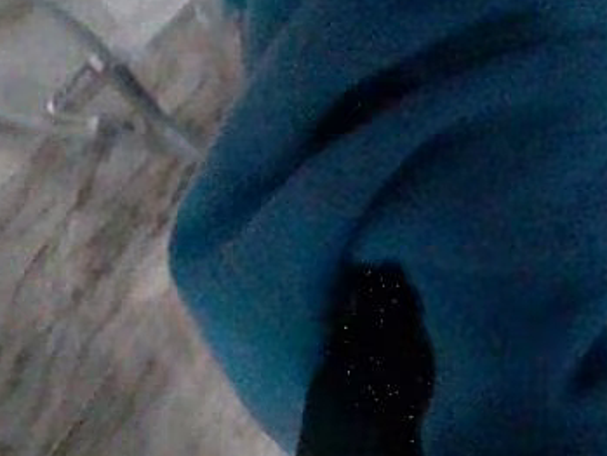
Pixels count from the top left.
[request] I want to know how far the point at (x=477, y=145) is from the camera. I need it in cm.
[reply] roughly 5.8 centimetres
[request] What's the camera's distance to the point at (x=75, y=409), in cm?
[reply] roughly 83.1 centimetres
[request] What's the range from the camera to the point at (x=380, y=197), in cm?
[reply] roughly 6.3 centimetres
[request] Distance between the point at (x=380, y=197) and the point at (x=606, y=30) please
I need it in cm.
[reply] roughly 2.4 centimetres
